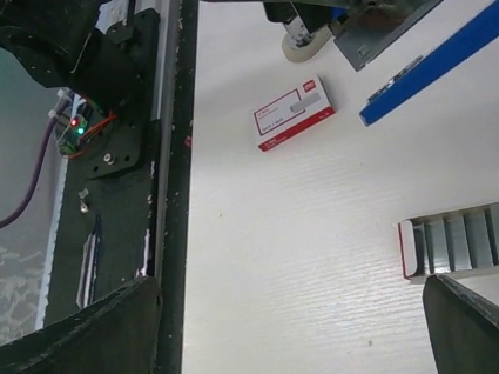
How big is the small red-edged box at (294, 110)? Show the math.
Actual size ~ 6.3 cm
Endpoints: (258, 131), (325, 94)
Size in the image = sqrt((325 - 258)**2 + (131 - 94)**2) = 77 px
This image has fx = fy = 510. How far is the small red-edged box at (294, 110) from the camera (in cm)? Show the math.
Depth = focal length * actual size / size in the image = 510 * 6.3 / 77 = 41.7 cm
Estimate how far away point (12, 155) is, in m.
0.583
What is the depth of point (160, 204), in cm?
46.2
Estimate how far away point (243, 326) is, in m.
0.377
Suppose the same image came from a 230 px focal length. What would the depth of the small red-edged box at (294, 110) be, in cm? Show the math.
Depth = focal length * actual size / size in the image = 230 * 6.3 / 77 = 18.8 cm
